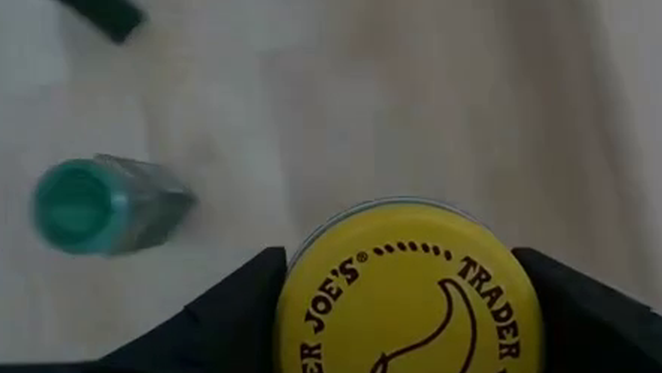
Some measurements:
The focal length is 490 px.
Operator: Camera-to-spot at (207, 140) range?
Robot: Close to 338 millimeters.
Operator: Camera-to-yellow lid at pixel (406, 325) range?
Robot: Close to 78 millimeters.
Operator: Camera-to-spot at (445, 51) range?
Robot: Close to 342 millimeters.
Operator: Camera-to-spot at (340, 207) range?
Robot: Close to 337 millimeters.
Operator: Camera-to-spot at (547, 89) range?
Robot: Close to 342 millimeters.
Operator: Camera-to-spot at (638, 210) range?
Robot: Close to 340 millimeters.
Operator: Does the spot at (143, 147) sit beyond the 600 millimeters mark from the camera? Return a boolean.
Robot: false
